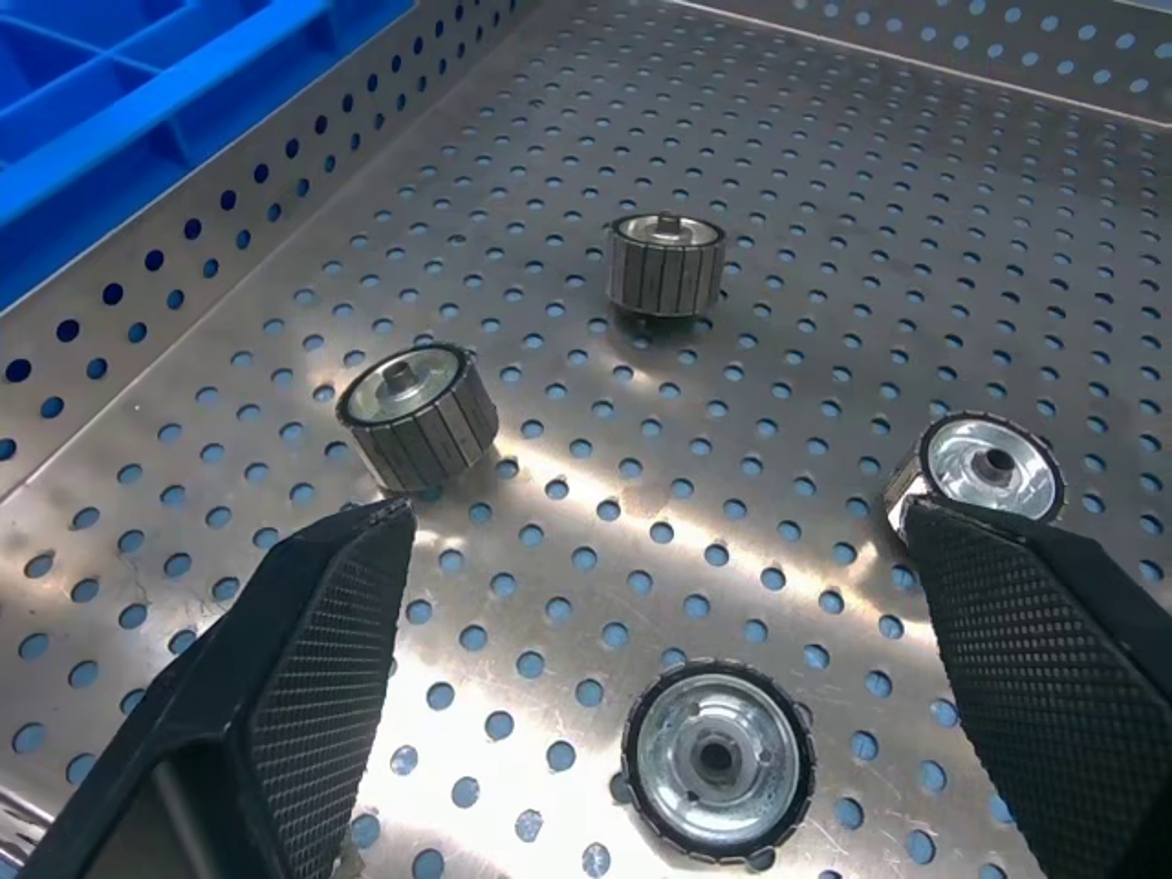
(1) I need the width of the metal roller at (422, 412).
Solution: 4.1 centimeters
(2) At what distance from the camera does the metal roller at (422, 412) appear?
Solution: 20.9 centimeters
